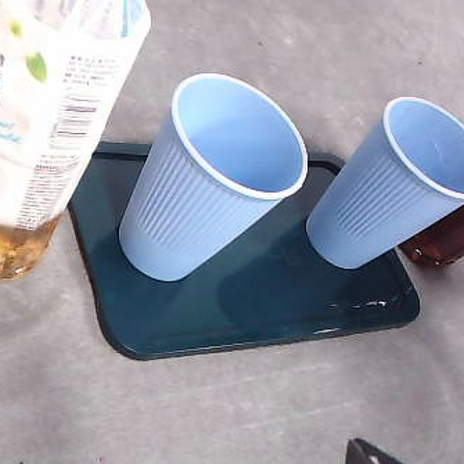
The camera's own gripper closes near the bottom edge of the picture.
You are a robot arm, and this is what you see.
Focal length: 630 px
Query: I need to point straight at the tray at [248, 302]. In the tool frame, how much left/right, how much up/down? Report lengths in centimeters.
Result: You'd move 6.8 cm right and 7.2 cm down.
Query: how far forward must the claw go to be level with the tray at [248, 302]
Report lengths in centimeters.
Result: That'd be 29.4 cm.
